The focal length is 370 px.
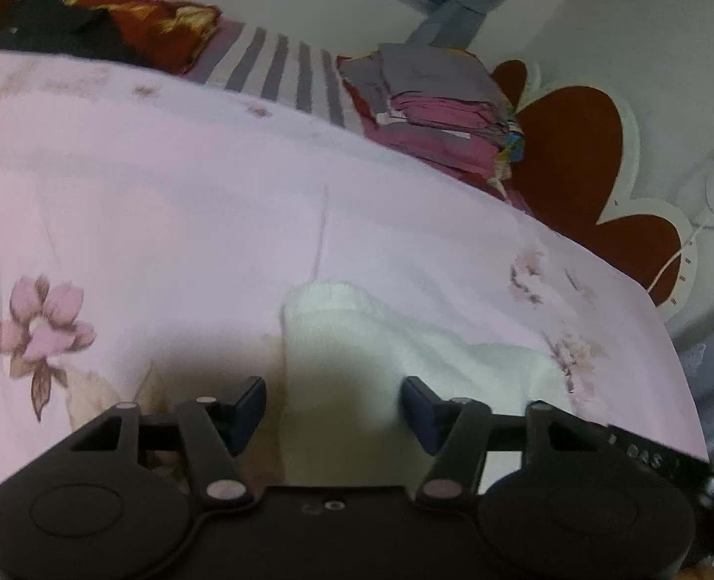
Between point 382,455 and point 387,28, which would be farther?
point 387,28

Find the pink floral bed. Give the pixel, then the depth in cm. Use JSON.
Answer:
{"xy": [147, 220], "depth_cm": 17.2}

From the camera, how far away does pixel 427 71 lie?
115.3cm

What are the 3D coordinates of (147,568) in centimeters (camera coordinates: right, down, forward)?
(-2.9, 4.0, 3.5)

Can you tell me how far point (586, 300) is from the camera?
42.6 cm

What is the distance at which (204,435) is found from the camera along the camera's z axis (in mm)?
78

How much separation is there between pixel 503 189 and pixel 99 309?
1.279m

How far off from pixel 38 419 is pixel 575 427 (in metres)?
0.184

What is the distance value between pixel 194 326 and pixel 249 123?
19.0cm

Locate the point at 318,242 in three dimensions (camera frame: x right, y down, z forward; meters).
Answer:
(-0.024, -0.030, 0.227)

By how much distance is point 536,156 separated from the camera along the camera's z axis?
1229 millimetres

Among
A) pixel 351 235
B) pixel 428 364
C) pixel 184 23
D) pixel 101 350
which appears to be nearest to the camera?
pixel 101 350

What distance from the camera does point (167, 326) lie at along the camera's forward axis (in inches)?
5.90

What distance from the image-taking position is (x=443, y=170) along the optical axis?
1.083 meters

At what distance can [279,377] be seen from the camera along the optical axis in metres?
0.165

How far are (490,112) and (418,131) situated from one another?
0.284 meters

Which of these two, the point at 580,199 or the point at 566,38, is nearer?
the point at 580,199

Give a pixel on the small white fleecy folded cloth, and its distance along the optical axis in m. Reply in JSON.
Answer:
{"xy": [394, 353], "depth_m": 0.159}

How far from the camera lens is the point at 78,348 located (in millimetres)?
122
